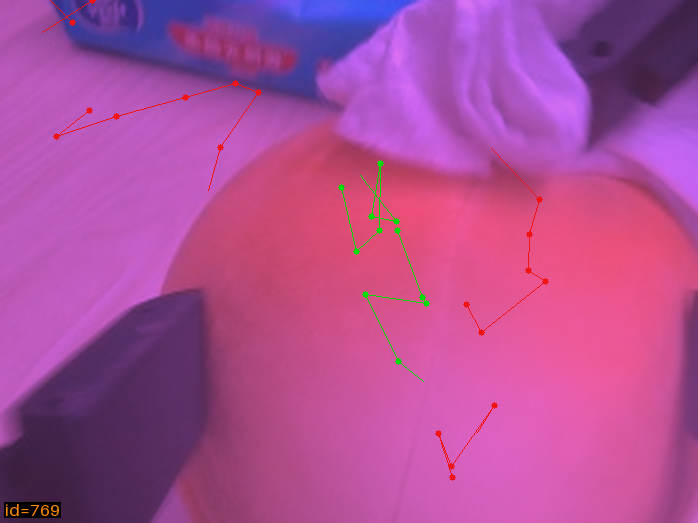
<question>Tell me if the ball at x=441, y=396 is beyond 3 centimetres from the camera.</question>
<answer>yes</answer>
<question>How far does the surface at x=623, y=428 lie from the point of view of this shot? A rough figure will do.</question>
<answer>7 centimetres</answer>
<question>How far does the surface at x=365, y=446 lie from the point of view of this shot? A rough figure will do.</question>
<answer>7 centimetres</answer>
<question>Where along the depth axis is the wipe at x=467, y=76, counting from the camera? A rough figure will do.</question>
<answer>9 centimetres</answer>
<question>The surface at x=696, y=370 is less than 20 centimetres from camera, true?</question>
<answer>yes</answer>
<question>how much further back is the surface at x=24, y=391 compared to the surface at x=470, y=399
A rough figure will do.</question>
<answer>11 centimetres</answer>
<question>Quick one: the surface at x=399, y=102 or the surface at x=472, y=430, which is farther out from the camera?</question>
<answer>the surface at x=399, y=102</answer>
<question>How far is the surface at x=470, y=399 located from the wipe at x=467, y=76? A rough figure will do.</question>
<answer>5 centimetres</answer>
